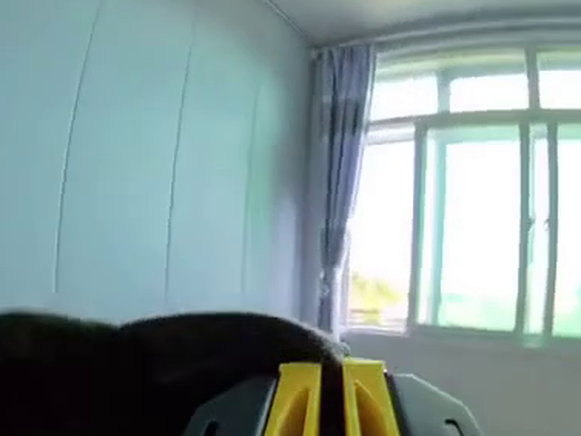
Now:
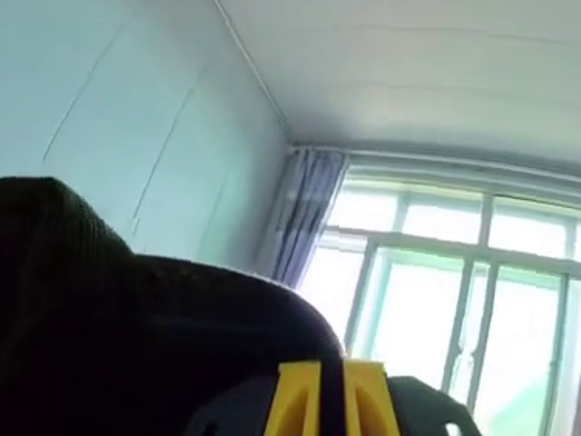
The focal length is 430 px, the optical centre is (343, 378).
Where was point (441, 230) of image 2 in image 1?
[488, 100]
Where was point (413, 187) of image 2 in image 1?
[450, 60]
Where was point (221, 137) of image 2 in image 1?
[238, 62]
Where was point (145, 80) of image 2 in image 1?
[145, 32]
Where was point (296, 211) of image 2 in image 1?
[335, 114]
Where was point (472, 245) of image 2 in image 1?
[523, 110]
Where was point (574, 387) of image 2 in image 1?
out of view
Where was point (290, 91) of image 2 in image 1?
out of view
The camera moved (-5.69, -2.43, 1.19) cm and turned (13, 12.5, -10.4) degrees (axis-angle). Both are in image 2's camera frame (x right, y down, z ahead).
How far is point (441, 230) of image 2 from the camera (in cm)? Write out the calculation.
Same point in image 1: (488, 100)
Lens distortion: too large to triangulate
Depth by eye ~ 263.8 cm
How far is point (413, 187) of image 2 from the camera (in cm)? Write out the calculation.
Same point in image 1: (450, 60)
Lens distortion: too large to triangulate
Depth by eye ~ 274.8 cm
